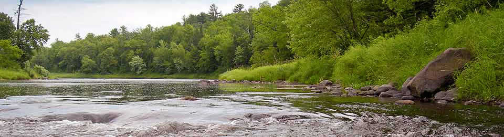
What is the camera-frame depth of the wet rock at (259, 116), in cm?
512.5
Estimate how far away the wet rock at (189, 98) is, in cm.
842.2
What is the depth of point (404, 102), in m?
6.883
